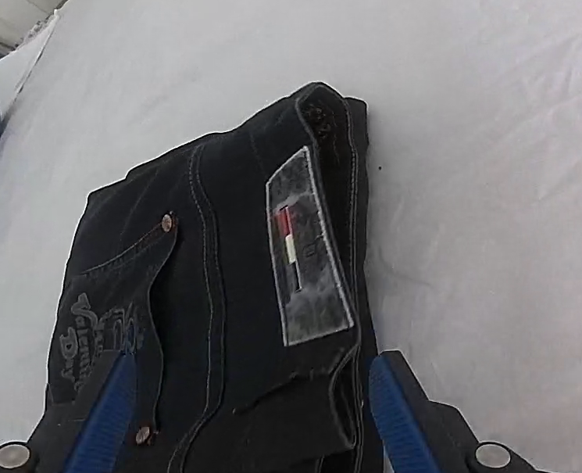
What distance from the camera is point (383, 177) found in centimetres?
27.6

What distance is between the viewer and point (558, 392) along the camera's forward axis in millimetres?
167

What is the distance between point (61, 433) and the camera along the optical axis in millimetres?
79

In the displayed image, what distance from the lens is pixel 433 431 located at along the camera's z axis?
86 mm
